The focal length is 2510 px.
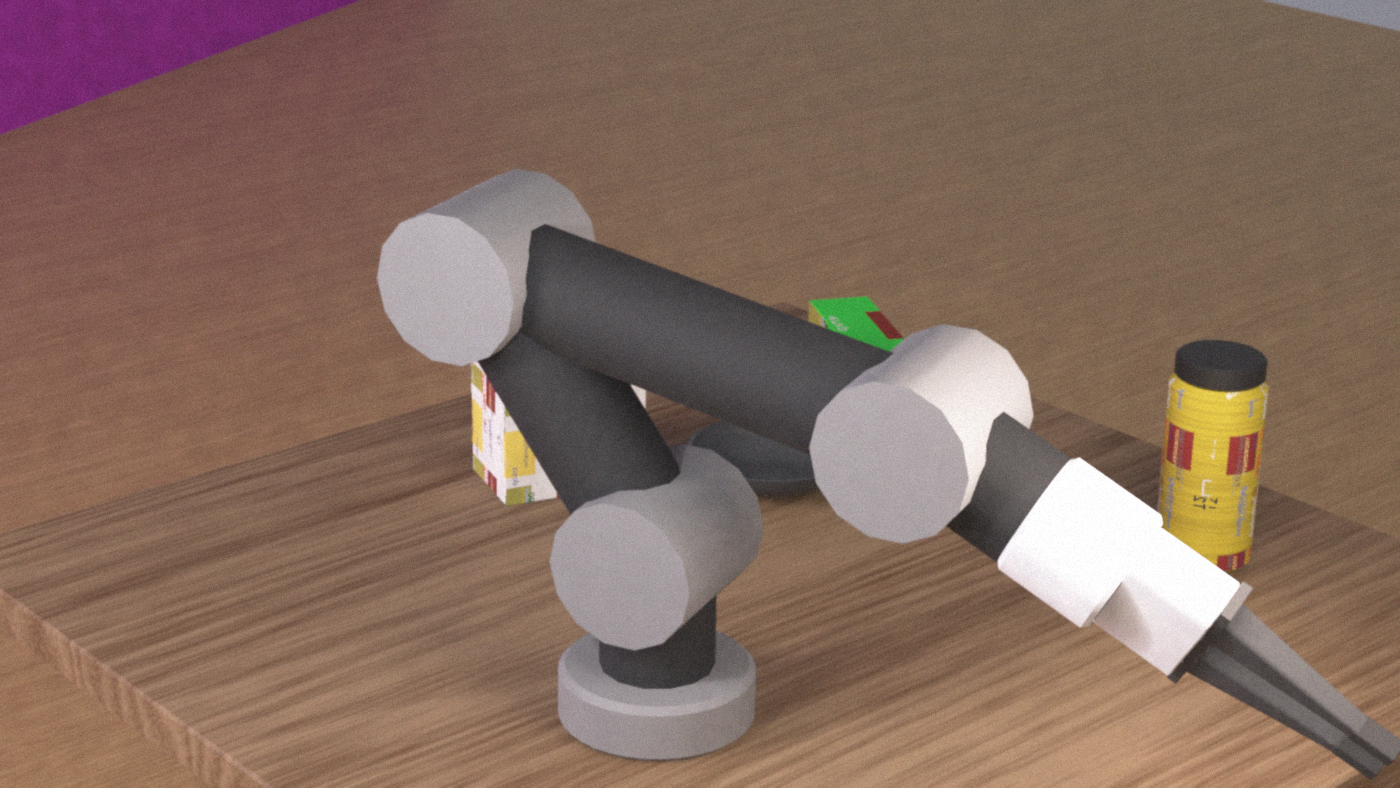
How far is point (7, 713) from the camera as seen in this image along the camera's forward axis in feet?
9.971

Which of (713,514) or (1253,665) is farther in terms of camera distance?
(713,514)

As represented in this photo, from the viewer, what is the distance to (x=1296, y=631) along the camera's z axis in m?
1.559

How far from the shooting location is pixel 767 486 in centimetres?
169.6

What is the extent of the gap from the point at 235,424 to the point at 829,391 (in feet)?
8.919

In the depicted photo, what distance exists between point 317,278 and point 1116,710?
3.220m

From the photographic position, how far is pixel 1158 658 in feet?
4.203

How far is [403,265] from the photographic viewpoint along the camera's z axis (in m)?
1.365

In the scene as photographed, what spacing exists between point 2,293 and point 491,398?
9.600 feet

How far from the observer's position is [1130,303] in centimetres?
446.4

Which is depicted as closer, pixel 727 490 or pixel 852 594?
pixel 727 490

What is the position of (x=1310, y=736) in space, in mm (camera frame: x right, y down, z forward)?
(308, 173, 1265)

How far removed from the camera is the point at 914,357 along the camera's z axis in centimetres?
127.9

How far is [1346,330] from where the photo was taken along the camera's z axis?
4.353 meters

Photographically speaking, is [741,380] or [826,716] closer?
[741,380]

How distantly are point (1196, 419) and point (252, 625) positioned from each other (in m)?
0.605

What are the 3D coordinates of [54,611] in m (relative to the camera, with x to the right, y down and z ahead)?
(-0.401, 0.135, 1.558)
